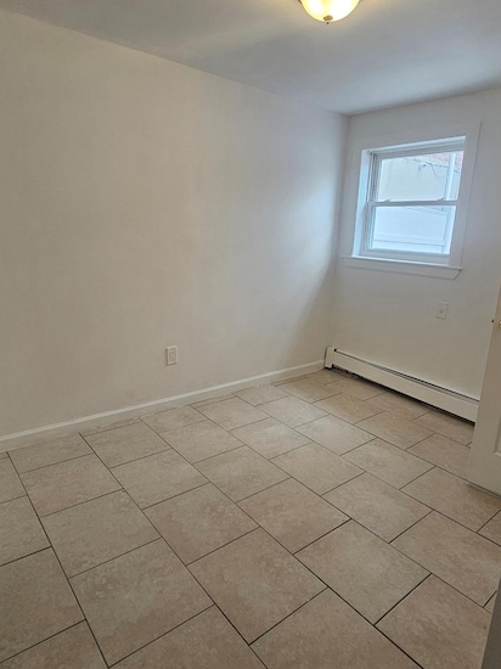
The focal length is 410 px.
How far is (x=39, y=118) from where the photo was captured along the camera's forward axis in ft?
7.24

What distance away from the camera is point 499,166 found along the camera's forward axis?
9.42ft

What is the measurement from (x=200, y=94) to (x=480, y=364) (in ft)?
9.17

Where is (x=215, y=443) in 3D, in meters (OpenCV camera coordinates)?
(-0.23, 0.70, 2.70)

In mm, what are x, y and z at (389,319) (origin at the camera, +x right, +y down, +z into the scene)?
(1221, -144, 3673)

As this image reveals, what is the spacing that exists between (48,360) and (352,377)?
2.67m

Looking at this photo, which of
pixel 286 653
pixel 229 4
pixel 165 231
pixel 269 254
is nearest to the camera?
pixel 286 653

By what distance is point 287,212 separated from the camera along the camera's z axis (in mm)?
3518

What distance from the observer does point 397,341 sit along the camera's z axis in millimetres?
3632

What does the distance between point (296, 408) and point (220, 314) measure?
952mm

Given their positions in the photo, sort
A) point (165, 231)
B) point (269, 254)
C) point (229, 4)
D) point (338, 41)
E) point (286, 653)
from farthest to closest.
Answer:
point (269, 254)
point (165, 231)
point (338, 41)
point (229, 4)
point (286, 653)

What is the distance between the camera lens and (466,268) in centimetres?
313

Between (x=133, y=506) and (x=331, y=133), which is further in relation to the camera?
(x=331, y=133)

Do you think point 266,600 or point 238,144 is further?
point 238,144

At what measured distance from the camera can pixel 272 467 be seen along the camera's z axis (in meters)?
2.45

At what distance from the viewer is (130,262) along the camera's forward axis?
2.73 metres

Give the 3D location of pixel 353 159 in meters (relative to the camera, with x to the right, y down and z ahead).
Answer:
(0.93, -1.61, 3.76)

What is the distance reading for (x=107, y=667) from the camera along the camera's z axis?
1.33 meters

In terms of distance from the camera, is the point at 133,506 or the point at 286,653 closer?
the point at 286,653

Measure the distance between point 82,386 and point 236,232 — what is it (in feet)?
5.27

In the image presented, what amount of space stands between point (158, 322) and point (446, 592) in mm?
2224

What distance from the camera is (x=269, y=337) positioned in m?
3.70

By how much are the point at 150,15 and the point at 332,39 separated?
966 mm
